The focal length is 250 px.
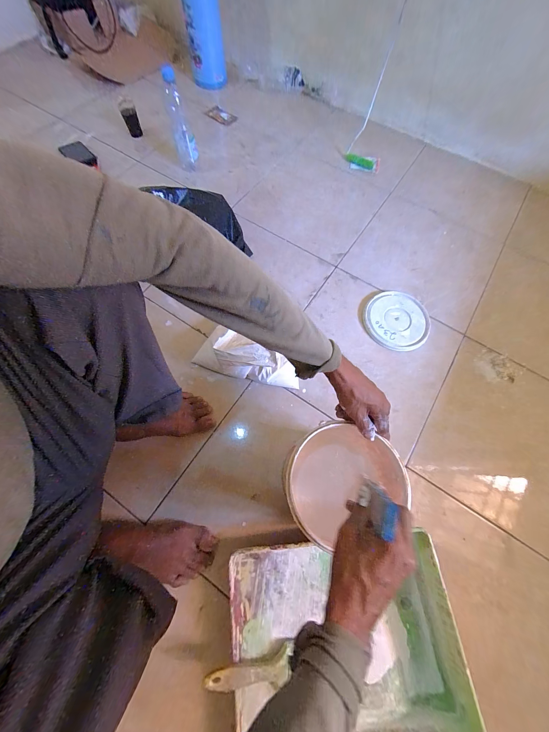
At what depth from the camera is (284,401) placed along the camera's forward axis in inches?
23.99

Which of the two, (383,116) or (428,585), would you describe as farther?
(383,116)

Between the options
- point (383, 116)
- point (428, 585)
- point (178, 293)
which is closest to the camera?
point (178, 293)

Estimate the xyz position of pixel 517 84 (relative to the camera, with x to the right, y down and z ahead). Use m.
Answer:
(0.762, -0.881, 0.792)

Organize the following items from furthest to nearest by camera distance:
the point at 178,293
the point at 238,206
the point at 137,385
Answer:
the point at 238,206 → the point at 137,385 → the point at 178,293

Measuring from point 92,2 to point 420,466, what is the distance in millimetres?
2302

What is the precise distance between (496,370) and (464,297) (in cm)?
22.7

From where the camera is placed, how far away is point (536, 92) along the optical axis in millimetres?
786

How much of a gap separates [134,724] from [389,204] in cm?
134.2

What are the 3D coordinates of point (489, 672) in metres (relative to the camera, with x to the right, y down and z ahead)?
(0.385, 0.549, 0.453)

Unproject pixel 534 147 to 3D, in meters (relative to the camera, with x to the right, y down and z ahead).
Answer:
(0.895, -0.754, 0.872)

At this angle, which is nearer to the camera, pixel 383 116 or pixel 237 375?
pixel 237 375

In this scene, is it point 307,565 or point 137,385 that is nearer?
point 137,385

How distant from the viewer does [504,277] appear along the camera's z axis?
30.33 inches

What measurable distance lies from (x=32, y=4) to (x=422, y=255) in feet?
6.912

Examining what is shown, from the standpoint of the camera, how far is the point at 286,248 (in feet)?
2.588

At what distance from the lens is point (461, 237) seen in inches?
32.46

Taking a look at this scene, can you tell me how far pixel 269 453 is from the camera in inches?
22.13

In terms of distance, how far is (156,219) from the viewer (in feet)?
0.713

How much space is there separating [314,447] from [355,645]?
334 mm

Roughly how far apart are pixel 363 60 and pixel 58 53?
138.8cm

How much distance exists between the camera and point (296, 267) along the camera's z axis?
75.7cm

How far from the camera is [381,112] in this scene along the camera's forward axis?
1035mm
